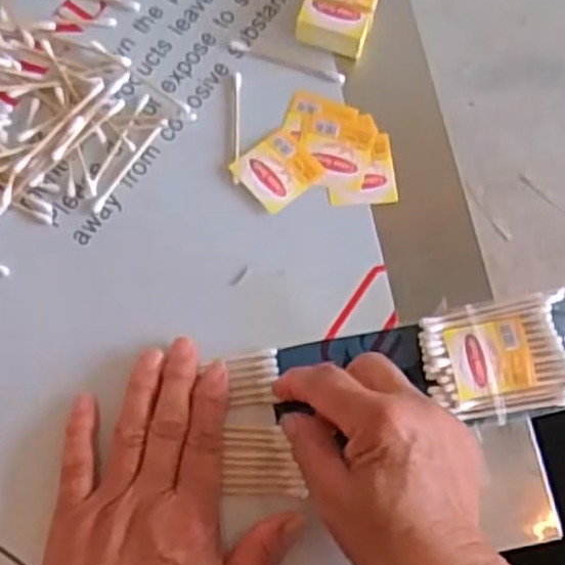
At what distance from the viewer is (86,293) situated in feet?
1.44

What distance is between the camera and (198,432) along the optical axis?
396 mm

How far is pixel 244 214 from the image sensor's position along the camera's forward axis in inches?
17.83

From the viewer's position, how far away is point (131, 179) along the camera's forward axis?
457mm

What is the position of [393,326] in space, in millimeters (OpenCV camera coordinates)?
(61, 24, 438)

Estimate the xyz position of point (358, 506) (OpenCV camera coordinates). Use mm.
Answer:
(33, 96, 343)

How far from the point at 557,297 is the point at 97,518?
0.27 m

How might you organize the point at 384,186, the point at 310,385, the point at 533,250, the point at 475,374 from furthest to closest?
the point at 533,250
the point at 384,186
the point at 475,374
the point at 310,385

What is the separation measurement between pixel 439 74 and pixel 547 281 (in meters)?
0.29

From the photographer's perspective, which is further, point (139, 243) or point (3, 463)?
point (139, 243)

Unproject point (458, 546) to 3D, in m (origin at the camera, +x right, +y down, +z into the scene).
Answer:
(0.075, 0.113, 0.341)

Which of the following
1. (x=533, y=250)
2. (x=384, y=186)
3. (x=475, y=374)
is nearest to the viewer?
(x=475, y=374)

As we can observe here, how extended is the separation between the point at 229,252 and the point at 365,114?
0.388 feet

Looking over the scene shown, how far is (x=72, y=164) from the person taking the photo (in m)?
0.45

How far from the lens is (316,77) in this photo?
485mm

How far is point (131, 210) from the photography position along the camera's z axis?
45.3cm

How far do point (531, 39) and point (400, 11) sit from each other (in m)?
0.61

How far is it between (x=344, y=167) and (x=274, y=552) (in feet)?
0.71

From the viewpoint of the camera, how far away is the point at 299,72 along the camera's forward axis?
48.5cm

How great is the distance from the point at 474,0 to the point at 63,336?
0.81 meters

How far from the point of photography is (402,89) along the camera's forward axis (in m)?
0.48

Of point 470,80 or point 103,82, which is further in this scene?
point 470,80

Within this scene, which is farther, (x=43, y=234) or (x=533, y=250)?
(x=533, y=250)
